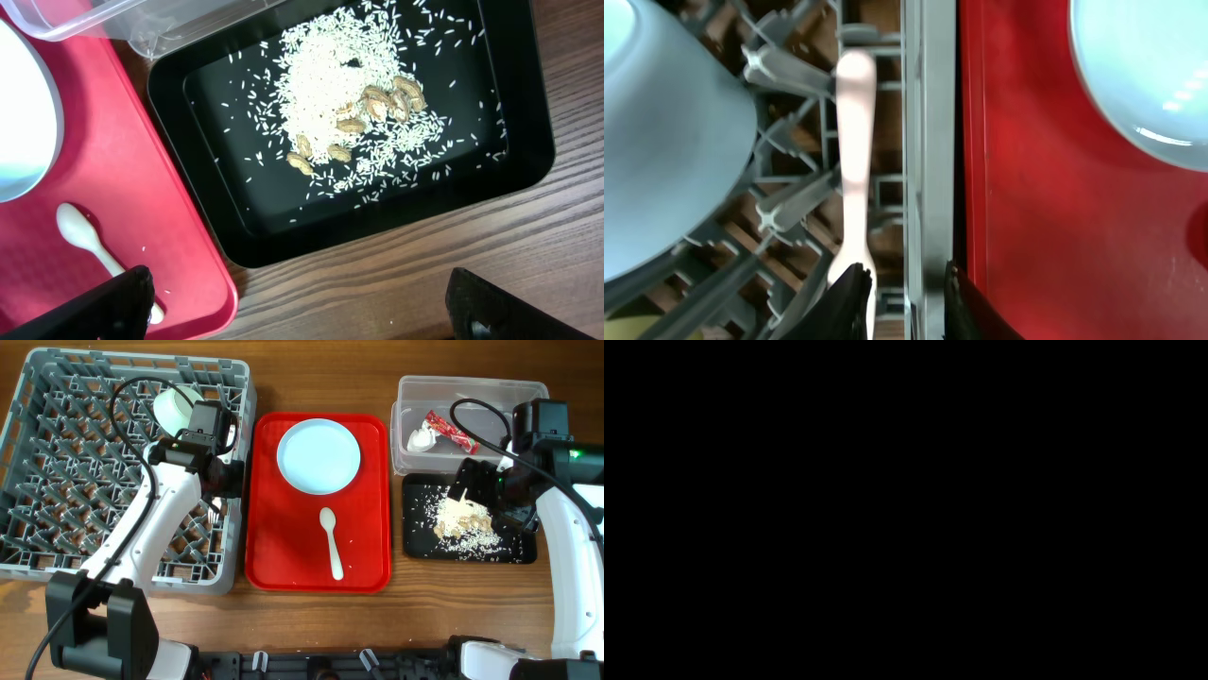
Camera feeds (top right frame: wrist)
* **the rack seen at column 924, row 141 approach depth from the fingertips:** 1.6 centimetres
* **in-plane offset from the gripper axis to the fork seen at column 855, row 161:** left 2.6 centimetres; up 0.5 centimetres
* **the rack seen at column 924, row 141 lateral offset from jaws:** right 0.7 centimetres
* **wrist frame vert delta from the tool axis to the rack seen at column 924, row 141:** up 3.9 centimetres
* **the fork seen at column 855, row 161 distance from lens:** 16.2 centimetres
